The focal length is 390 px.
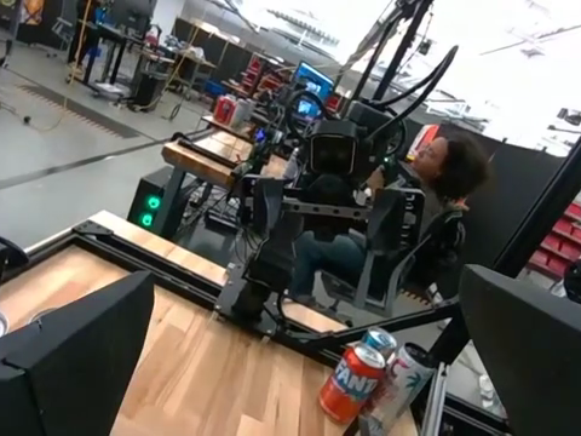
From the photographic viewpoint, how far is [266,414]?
1.906 feet

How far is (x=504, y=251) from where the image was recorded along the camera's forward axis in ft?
2.25

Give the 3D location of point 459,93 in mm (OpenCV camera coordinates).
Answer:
(1933, -1427, 4647)

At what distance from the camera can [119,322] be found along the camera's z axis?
8.3 centimetres

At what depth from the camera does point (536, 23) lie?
406.2 centimetres

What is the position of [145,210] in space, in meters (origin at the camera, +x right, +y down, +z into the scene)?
(-0.836, -0.045, 2.208)

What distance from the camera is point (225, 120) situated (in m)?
1.98

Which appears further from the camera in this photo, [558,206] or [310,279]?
[310,279]

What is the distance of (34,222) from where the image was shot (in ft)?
7.35

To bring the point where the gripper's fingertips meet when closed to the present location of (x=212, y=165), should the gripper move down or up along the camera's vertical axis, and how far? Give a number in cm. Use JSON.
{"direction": "up", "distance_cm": 25.7}

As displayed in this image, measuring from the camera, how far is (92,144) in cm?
377.0

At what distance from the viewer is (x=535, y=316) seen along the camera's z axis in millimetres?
81

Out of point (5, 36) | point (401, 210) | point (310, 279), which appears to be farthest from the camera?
point (5, 36)

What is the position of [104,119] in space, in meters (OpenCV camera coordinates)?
(-2.254, -1.196, 4.598)

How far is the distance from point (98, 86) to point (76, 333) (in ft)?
19.43

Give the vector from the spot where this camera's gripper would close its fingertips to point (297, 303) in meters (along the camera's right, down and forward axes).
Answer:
(0.012, 0.177, 0.798)

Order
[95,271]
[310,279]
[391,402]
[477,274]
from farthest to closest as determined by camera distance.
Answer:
[310,279]
[95,271]
[391,402]
[477,274]

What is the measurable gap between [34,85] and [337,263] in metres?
4.65

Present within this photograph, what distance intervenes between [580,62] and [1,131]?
531.1 cm

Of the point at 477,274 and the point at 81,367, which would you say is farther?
the point at 477,274

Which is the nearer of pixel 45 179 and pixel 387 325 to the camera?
pixel 387 325

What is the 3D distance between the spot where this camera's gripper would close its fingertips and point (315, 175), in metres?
0.32

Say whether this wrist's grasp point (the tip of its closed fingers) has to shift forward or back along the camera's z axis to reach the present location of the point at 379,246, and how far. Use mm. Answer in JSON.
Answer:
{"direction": "forward", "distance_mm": 251}

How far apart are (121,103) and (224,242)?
11.939ft

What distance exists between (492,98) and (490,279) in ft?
16.71

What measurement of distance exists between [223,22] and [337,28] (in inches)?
57.15

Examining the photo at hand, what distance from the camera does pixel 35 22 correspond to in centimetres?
523.9
